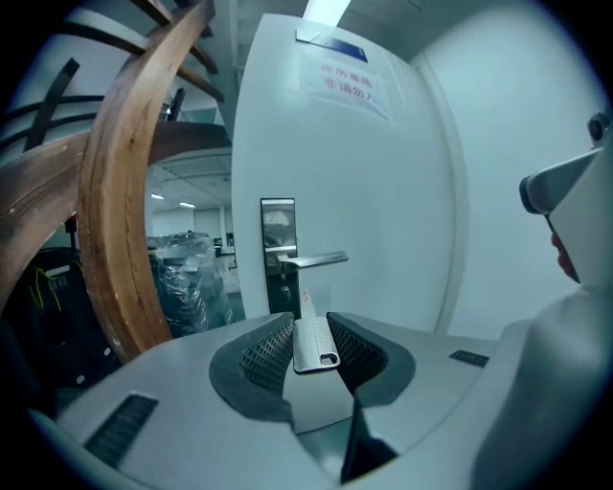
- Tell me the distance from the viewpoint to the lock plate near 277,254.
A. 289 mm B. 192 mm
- A
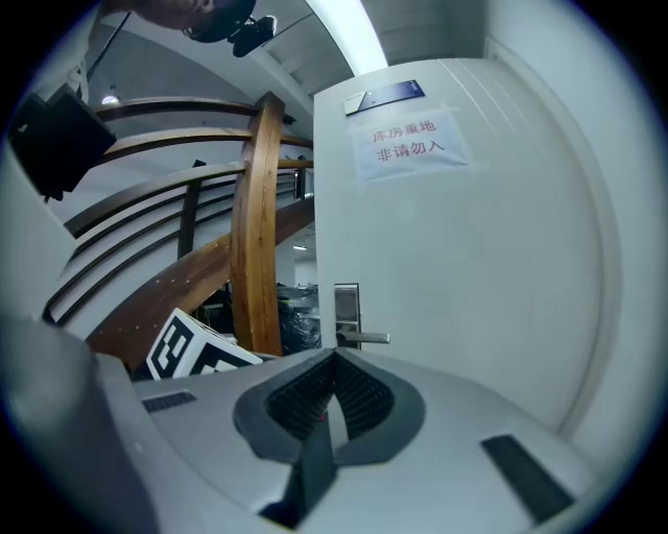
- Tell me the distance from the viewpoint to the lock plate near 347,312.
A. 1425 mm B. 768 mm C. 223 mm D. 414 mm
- D
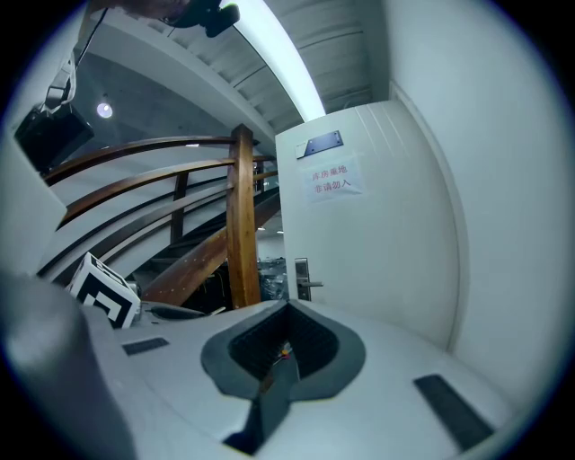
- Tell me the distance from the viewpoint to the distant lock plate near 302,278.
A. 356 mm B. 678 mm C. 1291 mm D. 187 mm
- B
